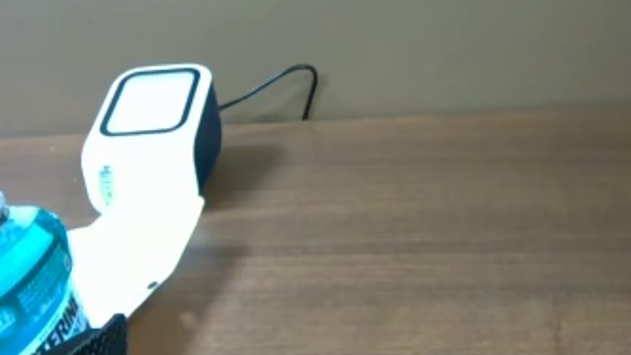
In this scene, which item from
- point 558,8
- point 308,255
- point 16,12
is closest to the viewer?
point 308,255

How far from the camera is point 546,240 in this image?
0.41m

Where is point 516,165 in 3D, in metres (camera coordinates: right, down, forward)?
(0.171, -0.010, 0.503)

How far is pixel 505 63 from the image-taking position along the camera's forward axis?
1.920 feet

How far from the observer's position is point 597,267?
375mm

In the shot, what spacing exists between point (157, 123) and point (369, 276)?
22.0cm

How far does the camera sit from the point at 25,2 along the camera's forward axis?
64.4cm

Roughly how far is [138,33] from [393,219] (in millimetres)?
344

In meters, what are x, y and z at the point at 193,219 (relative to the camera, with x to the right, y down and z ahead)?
(-0.092, 0.032, 0.502)

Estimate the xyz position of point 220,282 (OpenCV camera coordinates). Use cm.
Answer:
(-6.1, 6.9, 42.9)

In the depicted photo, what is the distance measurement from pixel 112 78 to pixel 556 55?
0.46 metres

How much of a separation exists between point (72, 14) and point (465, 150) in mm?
410

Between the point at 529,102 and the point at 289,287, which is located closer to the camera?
the point at 289,287

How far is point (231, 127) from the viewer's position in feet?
2.15

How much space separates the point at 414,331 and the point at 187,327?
0.14 meters

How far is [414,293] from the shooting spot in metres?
0.39

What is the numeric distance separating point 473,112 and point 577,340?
321mm

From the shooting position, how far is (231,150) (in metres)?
0.61

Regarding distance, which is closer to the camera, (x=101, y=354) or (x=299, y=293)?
(x=101, y=354)

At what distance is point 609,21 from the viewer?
0.54 meters

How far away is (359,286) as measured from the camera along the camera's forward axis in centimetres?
40.2

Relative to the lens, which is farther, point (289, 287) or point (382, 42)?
point (382, 42)

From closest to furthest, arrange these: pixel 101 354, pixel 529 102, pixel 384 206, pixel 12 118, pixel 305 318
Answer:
pixel 101 354 → pixel 305 318 → pixel 384 206 → pixel 529 102 → pixel 12 118
